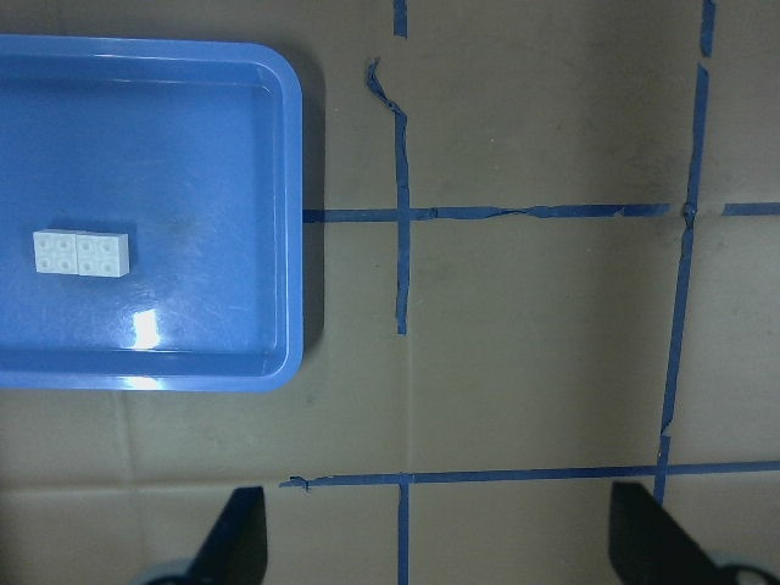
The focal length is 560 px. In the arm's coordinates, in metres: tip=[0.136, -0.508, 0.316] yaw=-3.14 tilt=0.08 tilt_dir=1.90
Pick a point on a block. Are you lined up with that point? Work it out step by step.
Block: pixel (55, 244)
Spot straight below the gripper: (397, 297)
Gap right in the picture ≈ -0.267 m
Gap up in the picture ≈ 0.052 m
Picture right, in the arm's axes = (cos(yaw), sin(yaw)) = (cos(-3.14), sin(-3.14)) = (-1.000, -0.002)
Picture up, in the arm's axes = (-sin(yaw), cos(yaw)) = (0.002, -1.000)
Move = gap right × picture right + gap up × picture up = -0.267 × (-1.000, -0.002) + 0.052 × (0.002, -1.000) = (0.267, -0.051) m
New position = tip + move = (0.136, -0.508) + (0.267, -0.051) = (0.403, -0.559) m
Distance to move = √(0.267² + (-0.051)²) = 0.272 m
Lined up (within 0.02 m)? 0.272 ≥ 0.02, so no
